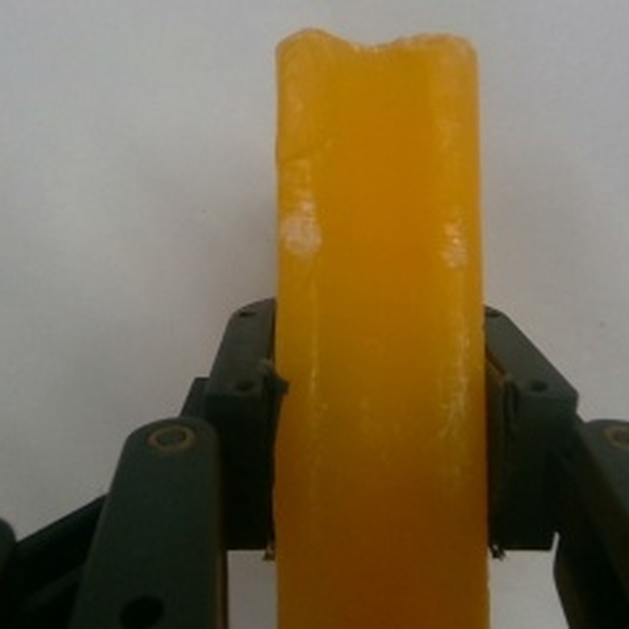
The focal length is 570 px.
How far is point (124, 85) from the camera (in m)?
0.163
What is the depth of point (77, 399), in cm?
15.4
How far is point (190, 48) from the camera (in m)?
0.164
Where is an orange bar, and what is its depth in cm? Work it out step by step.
Location: (381, 465)
Opposite edges: (276, 330), (480, 330)
Apparent span = 480 - 276 = 204 px
Physical span: about 3.0 cm
Distance from the camera = focal length * physical span / apparent span = 570 * 3.0 / 204 = 8.4 cm
